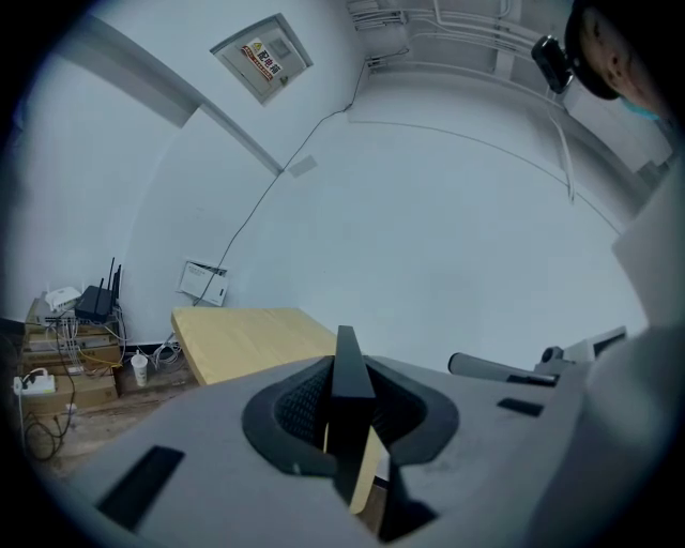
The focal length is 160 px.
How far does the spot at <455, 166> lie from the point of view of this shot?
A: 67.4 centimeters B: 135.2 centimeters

A

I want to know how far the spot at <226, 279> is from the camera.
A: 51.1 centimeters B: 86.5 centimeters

B

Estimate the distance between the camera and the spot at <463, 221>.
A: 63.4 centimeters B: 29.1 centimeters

A

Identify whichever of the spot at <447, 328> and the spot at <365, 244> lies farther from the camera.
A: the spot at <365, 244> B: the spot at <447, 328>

A

